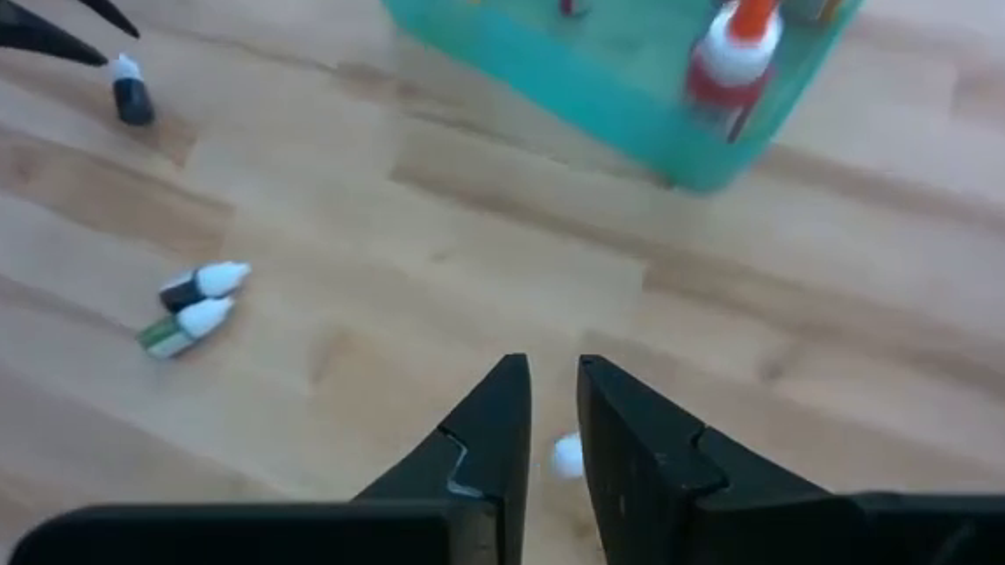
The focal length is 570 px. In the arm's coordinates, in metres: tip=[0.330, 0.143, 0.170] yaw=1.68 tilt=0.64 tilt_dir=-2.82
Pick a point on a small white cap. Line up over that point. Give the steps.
Small white cap: at (567, 453)
Spot straight below the gripper: (586, 424)
Offset right in the picture: about -0.007 m
Offset up in the picture: about -0.013 m
Picture right, in the arm's axes = (cos(yaw), sin(yaw)) = (cos(1.68), sin(1.68)) = (-0.109, 0.994)
Picture up, in the arm's axes = (-sin(yaw), cos(yaw)) = (-0.994, -0.109)
Move = offset right * picture right + offset up * picture up = -0.007 * (-0.109, 0.994) + (-0.013) * (-0.994, -0.109) = (0.014, -0.006) m
Goal = tip + move = (0.330, 0.143) + (0.014, -0.006) = (0.344, 0.137) m
Length of the move = sqrt(0.014^2 + (-0.006)^2) = 0.015 m
Lined up already (within 0.02 m)? 0.015 < 0.02, so yes
